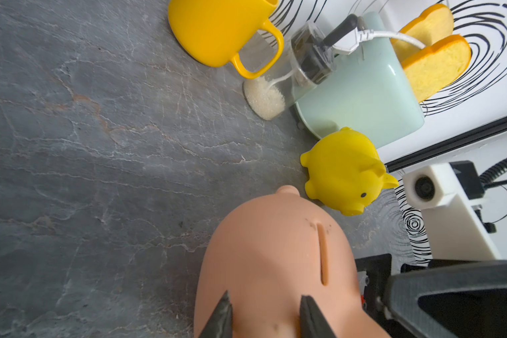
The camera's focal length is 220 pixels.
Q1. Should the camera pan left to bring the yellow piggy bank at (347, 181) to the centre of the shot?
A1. No.

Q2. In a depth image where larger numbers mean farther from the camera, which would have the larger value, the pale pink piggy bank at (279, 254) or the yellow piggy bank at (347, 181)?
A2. The yellow piggy bank.

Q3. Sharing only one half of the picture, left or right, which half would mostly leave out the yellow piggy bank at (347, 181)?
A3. Left.

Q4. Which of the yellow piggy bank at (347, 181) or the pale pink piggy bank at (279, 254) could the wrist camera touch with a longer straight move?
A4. The yellow piggy bank.

